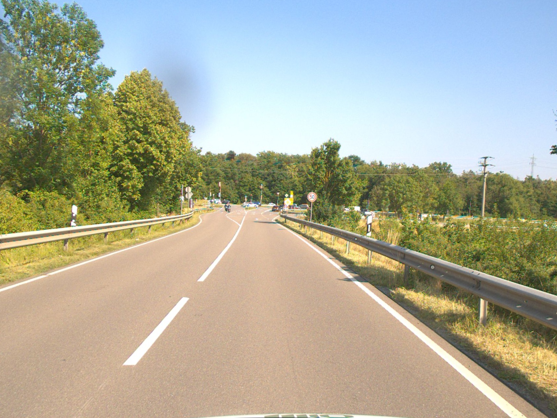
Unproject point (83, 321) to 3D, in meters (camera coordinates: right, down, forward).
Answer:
(-2.57, 1.40, 7.40)

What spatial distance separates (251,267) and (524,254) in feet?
35.3

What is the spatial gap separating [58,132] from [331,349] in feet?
59.6

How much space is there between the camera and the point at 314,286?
10762 millimetres

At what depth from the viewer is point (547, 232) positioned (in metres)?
18.7

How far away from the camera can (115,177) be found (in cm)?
3167

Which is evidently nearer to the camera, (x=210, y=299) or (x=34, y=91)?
(x=210, y=299)

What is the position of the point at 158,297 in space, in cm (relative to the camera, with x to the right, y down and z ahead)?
(-197, 139, 928)

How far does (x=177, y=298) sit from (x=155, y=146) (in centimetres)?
2776

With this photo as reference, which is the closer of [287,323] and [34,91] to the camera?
[287,323]

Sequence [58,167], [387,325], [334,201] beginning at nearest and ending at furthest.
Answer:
1. [387,325]
2. [58,167]
3. [334,201]

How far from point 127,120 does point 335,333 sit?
103 ft

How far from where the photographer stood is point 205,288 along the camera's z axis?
406 inches

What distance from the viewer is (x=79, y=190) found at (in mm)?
26199

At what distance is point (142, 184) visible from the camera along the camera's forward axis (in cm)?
3530

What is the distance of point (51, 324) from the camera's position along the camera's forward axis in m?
7.13

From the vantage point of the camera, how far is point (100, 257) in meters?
15.9

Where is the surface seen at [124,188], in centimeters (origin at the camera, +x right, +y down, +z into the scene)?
(-962, -123, 3500)

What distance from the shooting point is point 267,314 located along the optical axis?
26.1 feet

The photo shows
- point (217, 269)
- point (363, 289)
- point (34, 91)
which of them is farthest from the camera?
point (34, 91)

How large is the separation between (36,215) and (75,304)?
14.7 metres

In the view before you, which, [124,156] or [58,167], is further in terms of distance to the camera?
[124,156]

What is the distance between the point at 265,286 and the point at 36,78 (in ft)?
49.3
